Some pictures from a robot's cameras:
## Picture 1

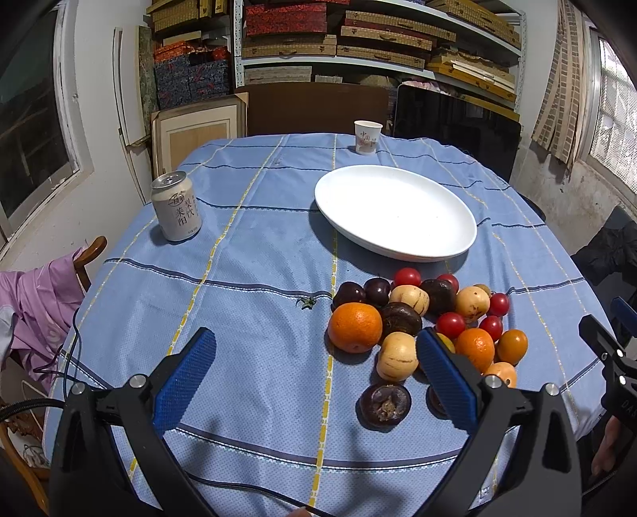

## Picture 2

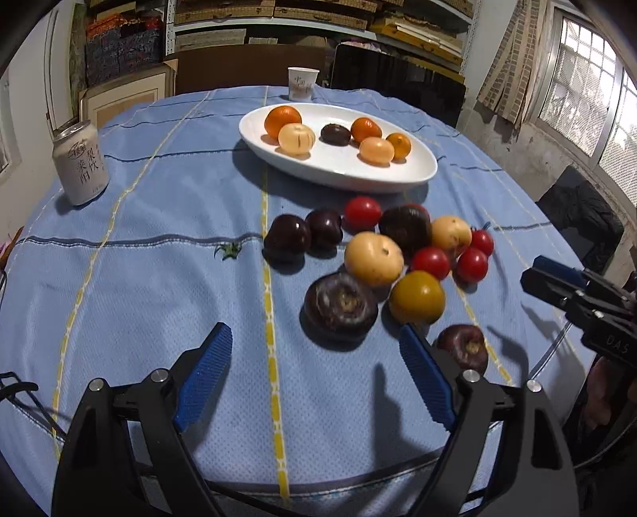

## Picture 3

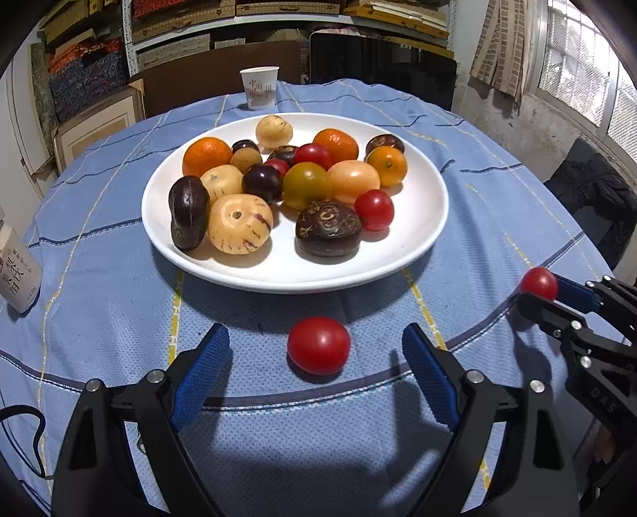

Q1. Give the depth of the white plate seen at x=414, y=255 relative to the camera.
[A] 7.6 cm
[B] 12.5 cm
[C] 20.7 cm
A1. B

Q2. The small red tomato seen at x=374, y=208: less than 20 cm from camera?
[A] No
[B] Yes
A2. B

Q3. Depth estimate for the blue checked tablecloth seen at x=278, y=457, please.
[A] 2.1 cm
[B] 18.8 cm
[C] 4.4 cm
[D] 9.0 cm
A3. D

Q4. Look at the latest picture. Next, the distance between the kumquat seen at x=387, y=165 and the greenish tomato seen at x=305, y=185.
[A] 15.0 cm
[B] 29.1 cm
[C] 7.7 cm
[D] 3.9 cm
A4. C

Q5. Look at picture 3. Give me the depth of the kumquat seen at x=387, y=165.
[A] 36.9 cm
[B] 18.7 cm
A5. B

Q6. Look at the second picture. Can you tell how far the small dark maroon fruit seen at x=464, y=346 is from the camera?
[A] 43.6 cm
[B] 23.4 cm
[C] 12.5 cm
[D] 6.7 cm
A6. C

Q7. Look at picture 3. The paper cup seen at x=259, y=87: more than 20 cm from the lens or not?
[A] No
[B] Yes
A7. B

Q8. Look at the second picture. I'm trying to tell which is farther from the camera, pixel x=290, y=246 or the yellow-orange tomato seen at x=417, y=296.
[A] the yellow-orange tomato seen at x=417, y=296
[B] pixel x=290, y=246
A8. B

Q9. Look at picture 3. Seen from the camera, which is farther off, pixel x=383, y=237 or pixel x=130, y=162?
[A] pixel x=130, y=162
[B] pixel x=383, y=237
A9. A

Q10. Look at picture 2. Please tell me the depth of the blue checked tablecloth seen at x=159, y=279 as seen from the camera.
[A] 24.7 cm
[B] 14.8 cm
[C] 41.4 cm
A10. B

